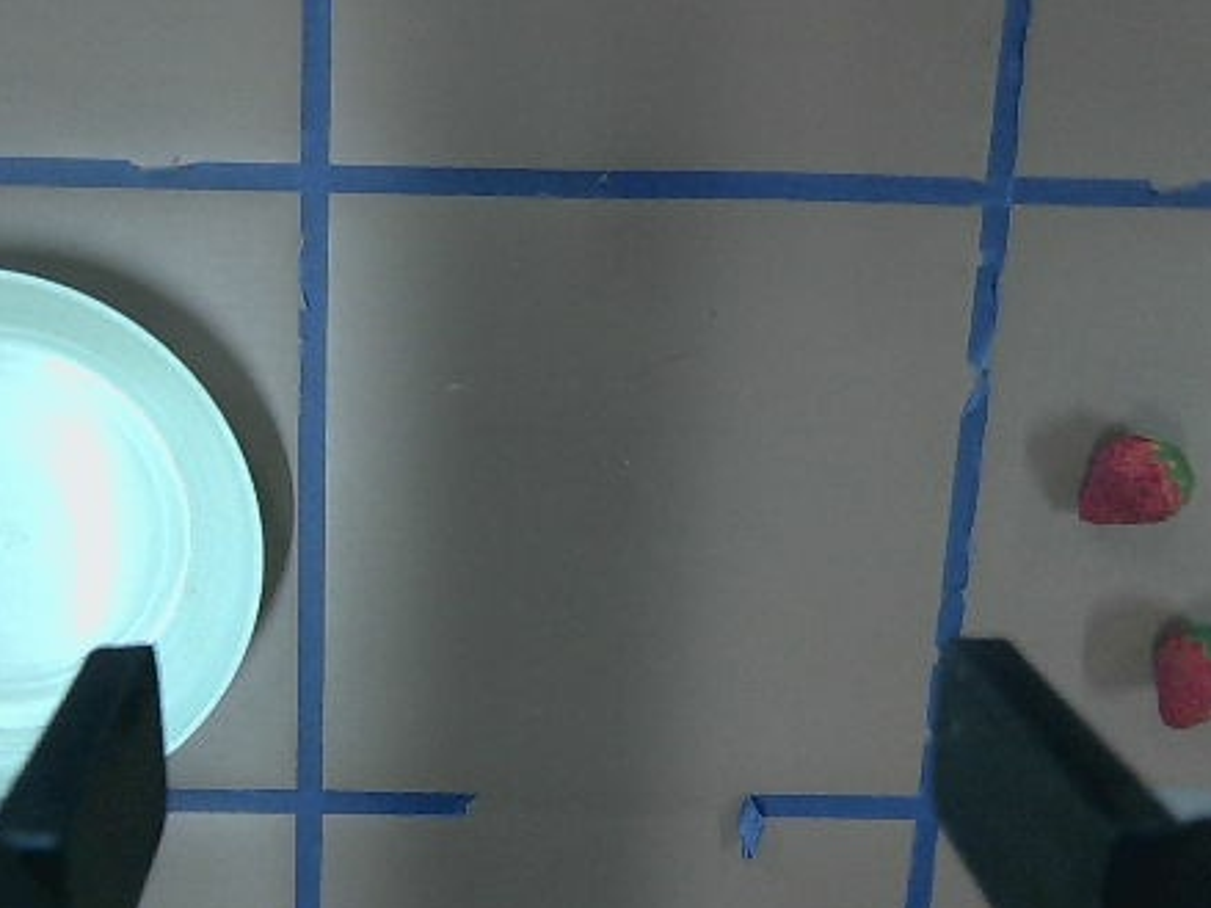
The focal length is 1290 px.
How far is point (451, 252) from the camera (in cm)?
44.9
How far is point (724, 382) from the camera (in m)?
0.460
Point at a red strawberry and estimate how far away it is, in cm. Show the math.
Location: (1137, 476)
Edges: (1136, 437), (1136, 522)
Span in pixels = 522 - 437 = 85 px
Actual span ≈ 3.0 cm
Distance from the camera = focal length × actual span / span in pixels = 1290 × 3.0 / 85 = 45.5 cm
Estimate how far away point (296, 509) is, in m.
0.467
